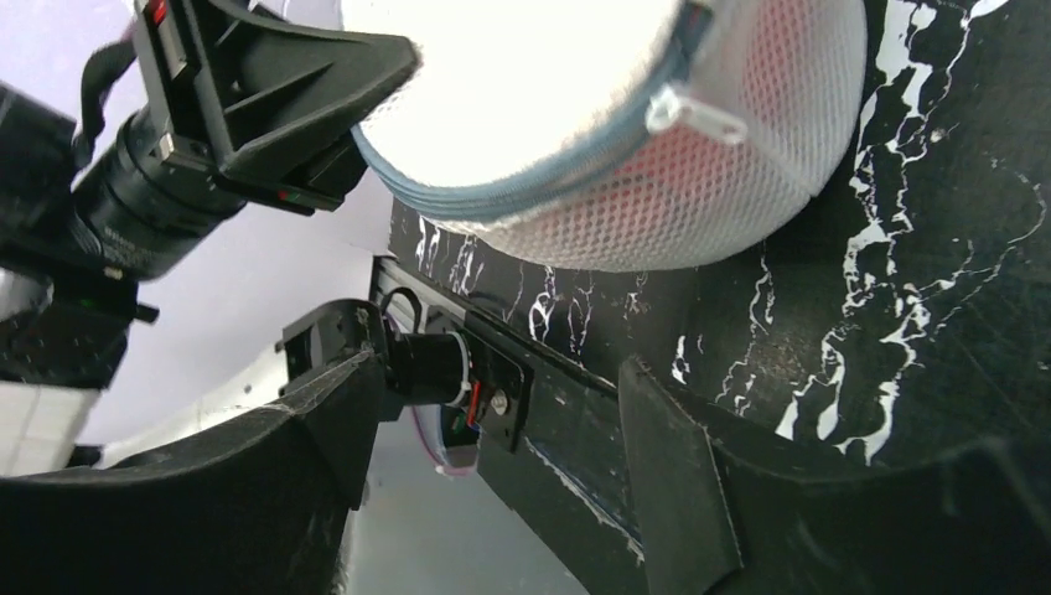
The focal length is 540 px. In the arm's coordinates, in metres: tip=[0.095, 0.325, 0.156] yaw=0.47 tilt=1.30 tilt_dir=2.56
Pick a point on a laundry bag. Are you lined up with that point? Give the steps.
Laundry bag: at (611, 135)
Spot straight below the gripper: (805, 363)
Offset right in the image ≈ 0.038 m, after correcting for the viewing angle (in raw pixels, the point is left of the landing spot)
Offset up in the image ≈ 0.055 m
Image right, in the arm's axes = (cos(yaw), sin(yaw)) = (cos(0.47), sin(0.47)) = (0.892, 0.453)
Image up, in the arm's axes = (-sin(yaw), cos(yaw)) = (-0.453, 0.892)
Move = offset right × image right + offset up × image up = 0.038 × (0.892, 0.453) + 0.055 × (-0.453, 0.892) = (0.009, 0.066) m
Goal = tip + move = (0.095, 0.325) + (0.009, 0.066) = (0.104, 0.391) m
Distance to move = √(0.009² + 0.066²) = 0.067 m
Lined up (within 0.02 m)? 0.067 ≥ 0.02, so no
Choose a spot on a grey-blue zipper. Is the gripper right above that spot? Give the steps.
Grey-blue zipper: at (567, 172)
Spot straight below the gripper: (805, 363)
Offset right in the image ≈ 0.024 m, after correcting for the viewing angle (in raw pixels, the point is left of the landing spot)
Offset up in the image ≈ 0.049 m
Image right, in the arm's axes = (cos(yaw), sin(yaw)) = (cos(0.47), sin(0.47)) = (0.892, 0.453)
Image up, in the arm's axes = (-sin(yaw), cos(yaw)) = (-0.453, 0.892)
Move = offset right × image right + offset up × image up = 0.024 × (0.892, 0.453) + 0.049 × (-0.453, 0.892) = (-0.001, 0.055) m
Goal = tip + move = (0.095, 0.325) + (-0.001, 0.055) = (0.094, 0.380) m
Distance to move = √((-0.001)² + 0.055²) = 0.055 m
Lined up (within 0.02 m)? 0.055 ≥ 0.02, so no
